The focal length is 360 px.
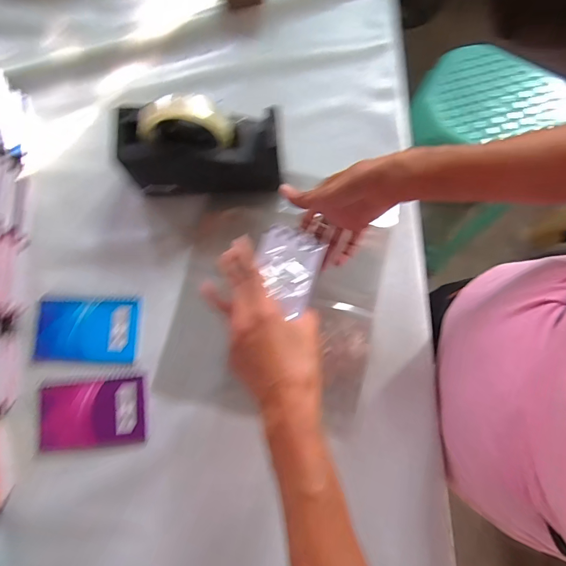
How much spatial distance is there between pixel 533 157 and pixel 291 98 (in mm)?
337

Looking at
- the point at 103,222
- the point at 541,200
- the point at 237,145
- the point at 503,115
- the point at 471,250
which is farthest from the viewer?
the point at 471,250

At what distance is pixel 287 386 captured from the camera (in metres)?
0.27

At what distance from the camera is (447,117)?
807 millimetres

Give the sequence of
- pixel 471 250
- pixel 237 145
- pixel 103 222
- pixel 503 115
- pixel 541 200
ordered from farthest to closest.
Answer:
pixel 471 250 → pixel 503 115 → pixel 103 222 → pixel 237 145 → pixel 541 200

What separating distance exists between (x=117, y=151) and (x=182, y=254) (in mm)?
143

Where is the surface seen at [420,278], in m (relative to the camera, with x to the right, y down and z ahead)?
(0.185, -0.006, 0.481)

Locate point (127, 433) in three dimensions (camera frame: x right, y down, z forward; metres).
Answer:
(-0.187, 0.180, 0.430)

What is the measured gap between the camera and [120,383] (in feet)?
1.46

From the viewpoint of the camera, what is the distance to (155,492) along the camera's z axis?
0.42m

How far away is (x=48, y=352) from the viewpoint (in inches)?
17.83

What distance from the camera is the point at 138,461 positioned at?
42.6 centimetres

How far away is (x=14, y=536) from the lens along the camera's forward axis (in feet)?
1.35

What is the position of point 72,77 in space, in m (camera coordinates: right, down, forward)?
(-0.311, -0.303, 0.528)

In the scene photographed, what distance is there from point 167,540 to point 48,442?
18.3cm

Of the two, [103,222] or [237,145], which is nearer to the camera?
[237,145]

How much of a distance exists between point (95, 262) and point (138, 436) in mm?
231

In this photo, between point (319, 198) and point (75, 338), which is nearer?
point (319, 198)

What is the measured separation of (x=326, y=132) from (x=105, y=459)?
52.1cm

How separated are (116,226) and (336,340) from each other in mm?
334

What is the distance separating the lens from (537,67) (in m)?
0.83

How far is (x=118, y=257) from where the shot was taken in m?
0.48
